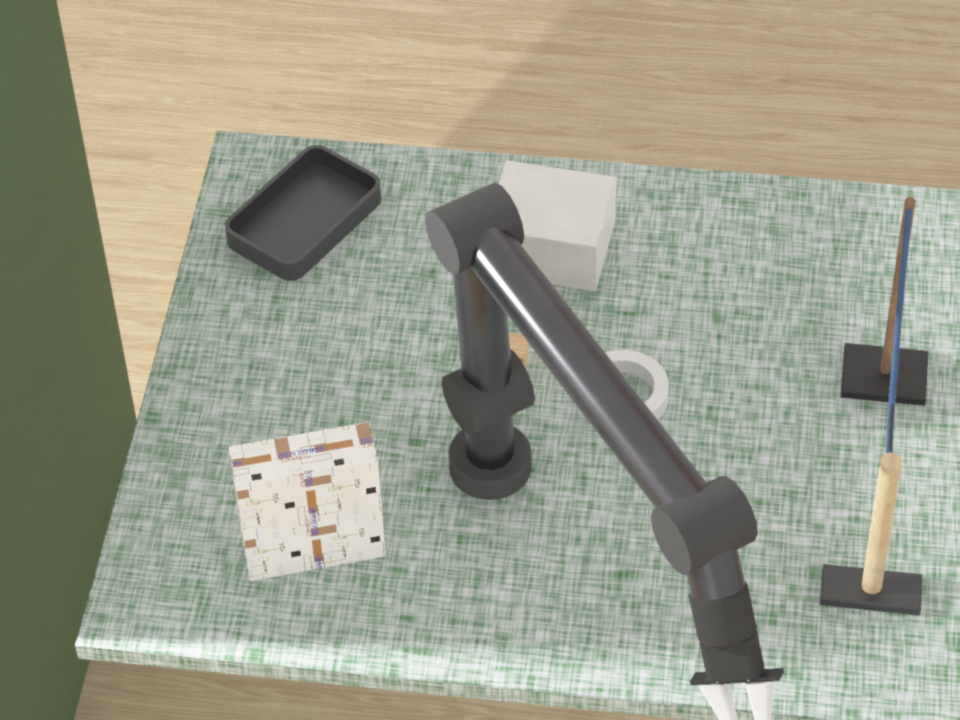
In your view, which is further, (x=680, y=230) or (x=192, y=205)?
(x=192, y=205)

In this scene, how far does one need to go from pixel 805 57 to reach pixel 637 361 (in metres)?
1.591

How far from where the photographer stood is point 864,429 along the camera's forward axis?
3193mm

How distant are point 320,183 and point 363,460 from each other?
63.0 centimetres

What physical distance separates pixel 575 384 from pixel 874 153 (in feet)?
6.231

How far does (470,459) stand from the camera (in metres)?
3.125

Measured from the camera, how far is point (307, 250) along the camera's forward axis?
335.6 cm

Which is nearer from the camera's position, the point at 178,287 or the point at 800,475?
the point at 800,475

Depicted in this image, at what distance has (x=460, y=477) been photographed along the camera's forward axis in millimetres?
3122

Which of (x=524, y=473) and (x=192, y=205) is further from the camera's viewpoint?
(x=192, y=205)

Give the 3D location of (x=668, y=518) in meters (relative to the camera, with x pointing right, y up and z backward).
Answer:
(0.189, -0.159, -2.670)

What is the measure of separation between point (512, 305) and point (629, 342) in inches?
19.90

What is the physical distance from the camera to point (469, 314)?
2.929 metres

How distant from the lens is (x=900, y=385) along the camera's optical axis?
3216mm

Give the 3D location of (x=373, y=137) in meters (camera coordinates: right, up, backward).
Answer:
(-0.183, 0.382, -4.583)

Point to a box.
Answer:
(563,220)

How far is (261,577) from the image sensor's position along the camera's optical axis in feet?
10.063

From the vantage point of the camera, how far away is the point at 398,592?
3054 millimetres
